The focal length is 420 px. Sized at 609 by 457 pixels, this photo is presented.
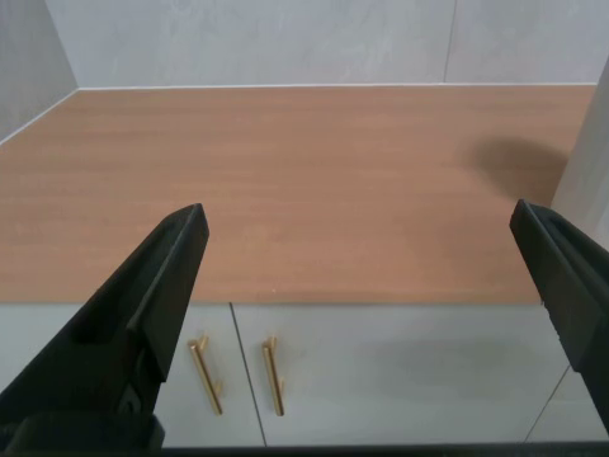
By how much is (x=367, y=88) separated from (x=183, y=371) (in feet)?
2.15

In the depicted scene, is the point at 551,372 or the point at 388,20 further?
the point at 388,20

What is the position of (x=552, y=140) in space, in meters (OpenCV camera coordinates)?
(0.403, -0.144, 0.642)

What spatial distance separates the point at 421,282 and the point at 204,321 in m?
0.23

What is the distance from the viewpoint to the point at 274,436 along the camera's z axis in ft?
2.10

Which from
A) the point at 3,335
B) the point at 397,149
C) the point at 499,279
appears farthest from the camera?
the point at 397,149

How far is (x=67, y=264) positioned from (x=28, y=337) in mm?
108

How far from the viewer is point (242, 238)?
471 mm

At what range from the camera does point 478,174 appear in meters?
0.56

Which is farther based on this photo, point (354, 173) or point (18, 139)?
point (18, 139)

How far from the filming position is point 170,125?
744 mm

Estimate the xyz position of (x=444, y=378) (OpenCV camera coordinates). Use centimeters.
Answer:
(18.1, 19.3, 51.7)

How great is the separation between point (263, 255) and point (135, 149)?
0.35 meters

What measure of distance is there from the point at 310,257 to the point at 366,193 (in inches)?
5.57

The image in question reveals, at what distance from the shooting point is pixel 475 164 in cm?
58.4

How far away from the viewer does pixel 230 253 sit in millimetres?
449

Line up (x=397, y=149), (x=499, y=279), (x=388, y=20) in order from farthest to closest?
(x=388, y=20) → (x=397, y=149) → (x=499, y=279)

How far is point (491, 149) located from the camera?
2.033ft

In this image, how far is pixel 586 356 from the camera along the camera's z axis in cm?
8.9

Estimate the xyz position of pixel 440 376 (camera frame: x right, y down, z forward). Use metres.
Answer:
(0.175, 0.189, 0.515)

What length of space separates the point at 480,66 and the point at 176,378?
81.8cm

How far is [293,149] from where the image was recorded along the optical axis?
25.40 inches
